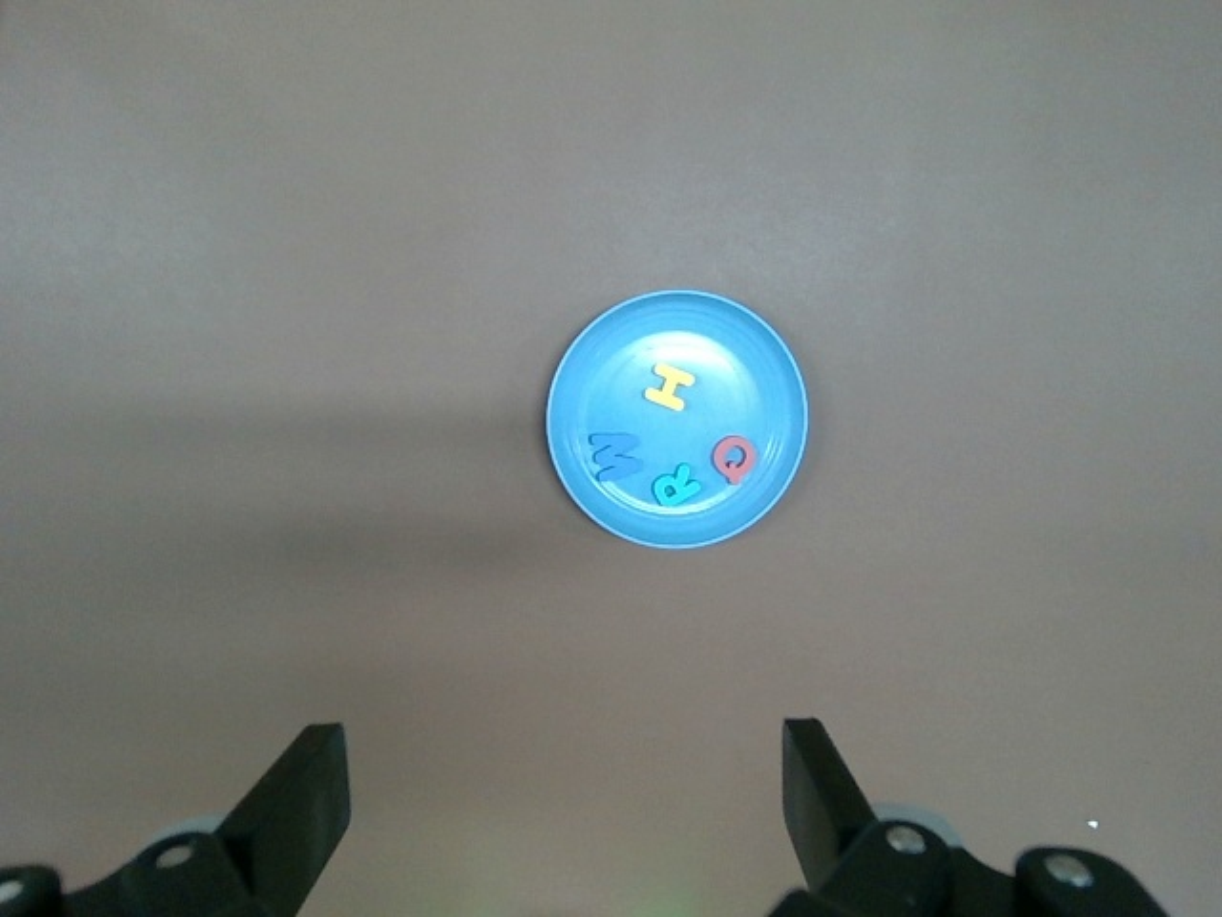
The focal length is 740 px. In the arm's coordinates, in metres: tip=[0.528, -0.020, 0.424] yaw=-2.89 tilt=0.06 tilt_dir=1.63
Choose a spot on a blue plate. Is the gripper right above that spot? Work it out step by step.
Blue plate: at (676, 402)
Spot straight below the gripper: (601, 443)
Error right in the picture ≈ 0.059 m
Error up in the picture ≈ 0.031 m
Picture right, in the arm's axes = (cos(yaw), sin(yaw)) = (cos(-2.89), sin(-2.89)) = (-0.969, -0.249)
Picture up, in the arm's axes = (-sin(yaw), cos(yaw)) = (0.249, -0.969)
Move = error right · picture right + error up · picture up = 0.059 · (-0.969, -0.249) + 0.031 · (0.249, -0.969) = (-0.049, -0.045) m
Goal = tip + move = (0.528, -0.020) + (-0.049, -0.045) = (0.479, -0.065) m
Length of the move = √((-0.049)² + (-0.045)²) = 0.067 m
Lined up (within 0.02 m)? 0.067 ≥ 0.02, so no
